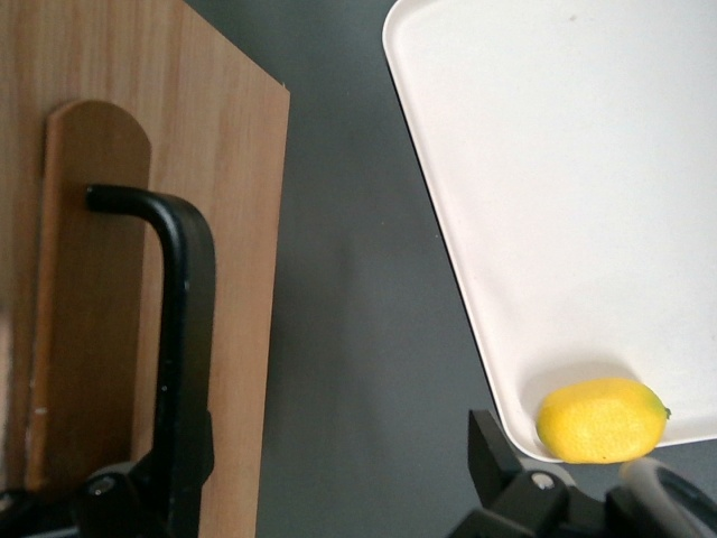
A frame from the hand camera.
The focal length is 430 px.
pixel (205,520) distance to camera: 0.17 m
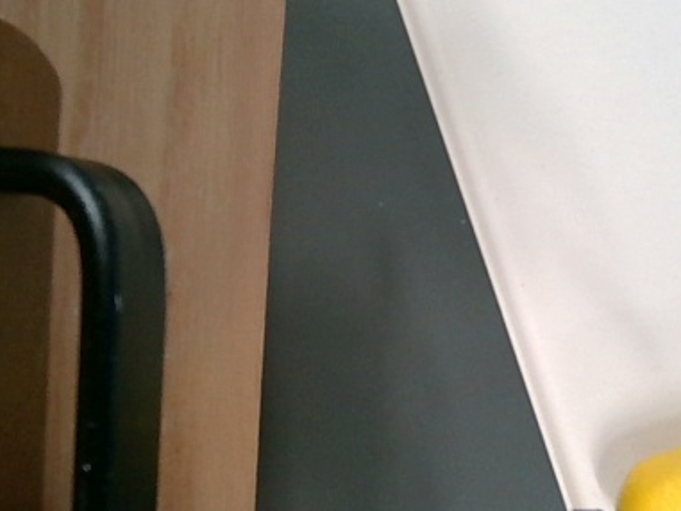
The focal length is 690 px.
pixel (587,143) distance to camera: 0.33 m
